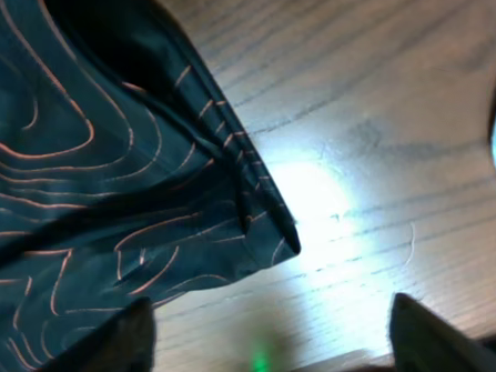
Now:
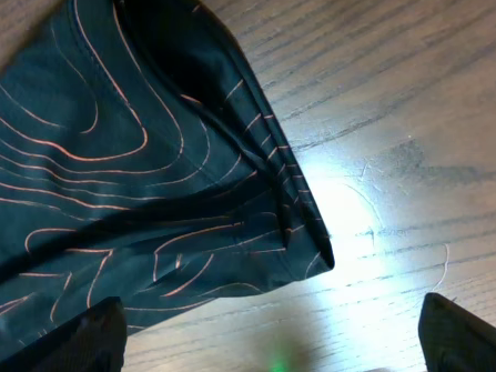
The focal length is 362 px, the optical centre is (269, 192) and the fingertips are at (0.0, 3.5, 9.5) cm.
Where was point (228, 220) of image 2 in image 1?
[186, 211]
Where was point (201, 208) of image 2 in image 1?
[159, 201]
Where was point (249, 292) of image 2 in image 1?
[217, 283]
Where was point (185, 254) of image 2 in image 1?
[149, 249]
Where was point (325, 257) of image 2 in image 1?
[290, 242]
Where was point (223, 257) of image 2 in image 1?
[188, 249]
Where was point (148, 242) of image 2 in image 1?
[107, 240]
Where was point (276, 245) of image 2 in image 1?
[236, 233]
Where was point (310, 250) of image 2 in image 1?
[274, 236]
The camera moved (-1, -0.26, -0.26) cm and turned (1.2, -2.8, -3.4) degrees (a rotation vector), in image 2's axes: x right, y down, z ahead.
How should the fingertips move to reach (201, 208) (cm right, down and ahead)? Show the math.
Match in image 1: (159, 201)
Lens distortion: small
Corrected for the turn = (159, 201) rotated by (-1.2, 2.8, 3.4) degrees = (177, 202)
Disparity in x = 177 - 201 = -24 px
Pixels from centre = 177 - 269 = -92 px
Depth = (focal length * move right - pixels from centre * move ahead) / disparity = (362 * (-1) - (-92) * (-0.26)) / (-24) = (-362 - 23.92) / (-24) = -385.92 / (-24) = 16.1 cm
Right of the camera = (x - centre x) * depth / focal length = (201 - 269) * 16.1 / 362 = -3.0 cm
Down from the camera = (y - centre y) * depth / focal length = (208 - 192) * 16.1 / 362 = 0.7 cm
Offset = (right, down, depth) - fingertips = (-3.0, 0.7, 16.1) - (0.0, 3.5, 9.5) = (-3.0, -2.8, 6.6) cm
Would the fingertips close on that exact spot? no
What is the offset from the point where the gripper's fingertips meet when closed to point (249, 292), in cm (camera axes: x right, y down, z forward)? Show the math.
Match in image 1: (217, 283)
Lens distortion: small
Corrected for the turn = (217, 283) rotated by (-1.2, 2.8, 3.4) degrees = (229, 288)
Disparity in x = 229 - 249 = -20 px
Pixels from centre = 229 - 269 = -40 px
Depth = (focal length * move right - pixels from centre * move ahead) / disparity = (362 * (-1) - (-40) * (-0.26)) / (-20) = (-362 - 10.4) / (-20) = -372.4 / (-20) = 18.6 cm
Right of the camera = (x - centre x) * depth / focal length = (249 - 269) * 18.6 / 362 = -1.0 cm
Down from the camera = (y - centre y) * depth / focal length = (292 - 192) * 18.6 / 362 = 5.1 cm
Offset = (right, down, depth) - fingertips = (-1.0, 5.1, 18.6) - (0.0, 3.5, 9.5) = (-1.0, 1.6, 9.1) cm
Would the fingertips close on that exact spot? no
